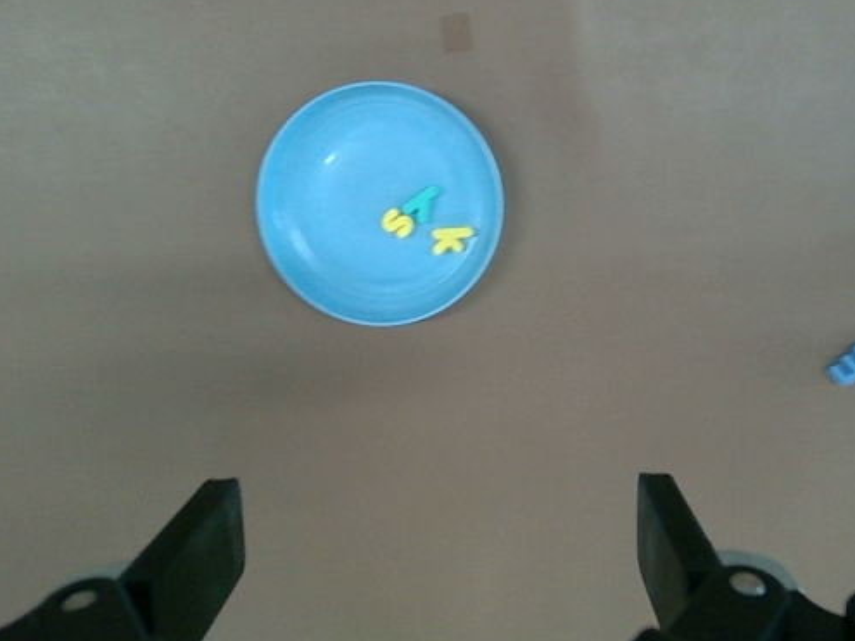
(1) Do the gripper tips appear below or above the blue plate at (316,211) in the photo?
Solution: Below
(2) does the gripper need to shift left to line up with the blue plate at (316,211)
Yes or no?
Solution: Yes
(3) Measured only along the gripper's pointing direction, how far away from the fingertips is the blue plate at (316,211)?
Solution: 39.7cm
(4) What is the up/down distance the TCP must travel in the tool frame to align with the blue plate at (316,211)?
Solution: Up: 4.7cm
